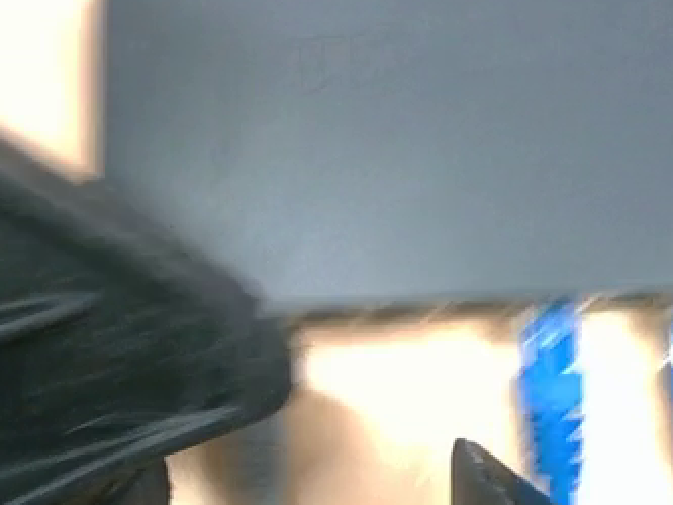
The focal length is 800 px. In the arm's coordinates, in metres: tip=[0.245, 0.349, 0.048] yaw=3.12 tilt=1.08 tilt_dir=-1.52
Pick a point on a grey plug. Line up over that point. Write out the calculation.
Grey plug: pixel (267, 479)
Where the gripper would land: (322, 472)
Error right in the picture ≈ -0.012 m
Error up in the picture ≈ -0.001 m
Picture right, in the arm's axes = (cos(yaw), sin(yaw)) = (cos(3.12), sin(3.12)) = (-1.000, 0.022)
Picture up, in the arm's axes = (-sin(yaw), cos(yaw)) = (-0.022, -1.000)
Move = error right × picture right + error up × picture up = -0.012 × (-1.000, 0.022) + (-0.001) × (-0.022, -1.000) = (0.012, 0.001) m
Goal = tip + move = (0.245, 0.349) + (0.012, 0.001) = (0.257, 0.350) m
Length of the move = √(0.012² + 0.001²) = 0.012 m
Lined up to begin with (within 0.02 m)? 0.012 < 0.02, so yes
